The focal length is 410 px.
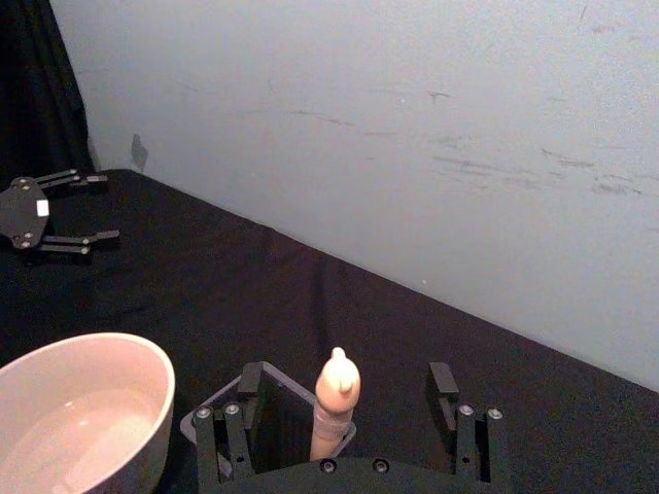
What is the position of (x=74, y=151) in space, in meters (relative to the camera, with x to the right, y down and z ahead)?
(-0.556, -0.211, 0.884)

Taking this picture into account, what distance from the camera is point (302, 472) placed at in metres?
0.098

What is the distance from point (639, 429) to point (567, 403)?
0.050 metres

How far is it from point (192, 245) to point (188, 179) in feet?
0.642

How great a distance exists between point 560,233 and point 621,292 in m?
0.069

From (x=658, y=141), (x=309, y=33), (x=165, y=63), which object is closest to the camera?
(x=658, y=141)

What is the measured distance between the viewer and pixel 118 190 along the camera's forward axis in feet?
2.386

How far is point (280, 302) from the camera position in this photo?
45.0cm

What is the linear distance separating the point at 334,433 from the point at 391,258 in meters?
0.339

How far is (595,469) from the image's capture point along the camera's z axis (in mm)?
285

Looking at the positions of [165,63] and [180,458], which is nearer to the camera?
[180,458]

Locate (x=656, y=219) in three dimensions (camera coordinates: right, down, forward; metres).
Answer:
(0.251, -0.021, 0.306)

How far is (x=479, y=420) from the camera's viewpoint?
134 mm

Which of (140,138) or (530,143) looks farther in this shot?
(140,138)

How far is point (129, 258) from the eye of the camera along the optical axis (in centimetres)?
53.3

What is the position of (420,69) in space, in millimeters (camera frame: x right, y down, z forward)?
(87, -166, 377)

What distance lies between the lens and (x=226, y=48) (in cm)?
52.6

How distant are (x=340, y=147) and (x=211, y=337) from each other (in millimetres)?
252

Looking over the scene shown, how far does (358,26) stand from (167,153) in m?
0.453

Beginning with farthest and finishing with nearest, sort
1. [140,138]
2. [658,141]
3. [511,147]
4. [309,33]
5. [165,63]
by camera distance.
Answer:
[140,138] → [165,63] → [309,33] → [511,147] → [658,141]

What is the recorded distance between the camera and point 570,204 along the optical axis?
1.115ft

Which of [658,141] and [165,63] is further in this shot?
[165,63]

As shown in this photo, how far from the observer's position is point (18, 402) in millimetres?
276
